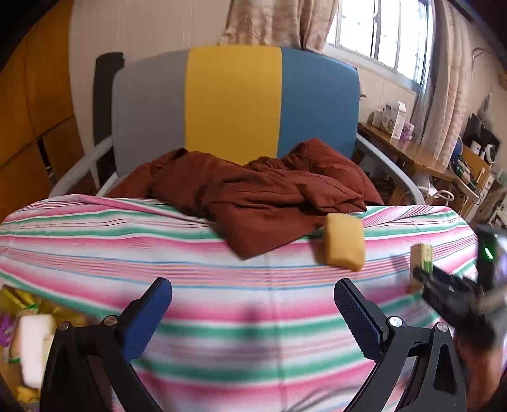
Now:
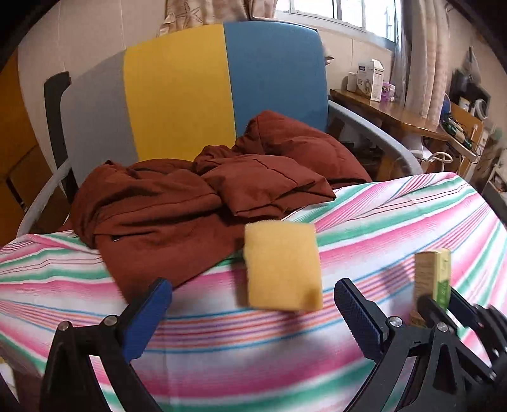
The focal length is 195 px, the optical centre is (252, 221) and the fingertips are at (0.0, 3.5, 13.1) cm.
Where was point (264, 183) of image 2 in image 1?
[332, 192]
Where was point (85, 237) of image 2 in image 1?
[199, 203]
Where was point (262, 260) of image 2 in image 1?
[338, 235]
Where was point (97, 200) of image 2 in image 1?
[223, 177]
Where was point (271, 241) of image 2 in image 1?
[343, 225]
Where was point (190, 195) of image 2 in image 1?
[288, 190]
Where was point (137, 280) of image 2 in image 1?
[257, 237]
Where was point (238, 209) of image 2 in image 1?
[318, 205]
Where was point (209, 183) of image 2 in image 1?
[295, 186]
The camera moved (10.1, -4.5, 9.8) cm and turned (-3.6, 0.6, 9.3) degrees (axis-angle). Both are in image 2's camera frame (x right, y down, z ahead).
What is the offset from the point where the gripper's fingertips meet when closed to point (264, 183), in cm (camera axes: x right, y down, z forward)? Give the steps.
Match in image 1: (332, 192)
Lens distortion: too large to triangulate
Depth by eye: about 18.8 cm
Right of the camera = (x - centre x) * depth / focal length = (264 - 252) * 18.8 / 195 = 1.2 cm
Down from the camera = (y - centre y) * depth / focal length = (183 - 221) * 18.8 / 195 = -3.7 cm
Offset = (right, down, depth) - fingertips = (1.2, -3.7, 18.8) - (0.0, 3.5, 13.1) = (1.2, -7.2, 5.7) cm
Between the fingers? no
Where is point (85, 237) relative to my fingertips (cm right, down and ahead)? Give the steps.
Match in image 1: (199, 203)
Lens distortion: too large to triangulate
Depth by eye: about 15.5 cm
Right of the camera: about -18.4 cm
Down from the camera: about 1.7 cm
Offset = (right, down, depth) - fingertips = (-18.4, 1.7, 15.5) - (0.0, 3.5, 13.1) = (-18.4, -1.8, 2.4) cm
Between the fingers? no
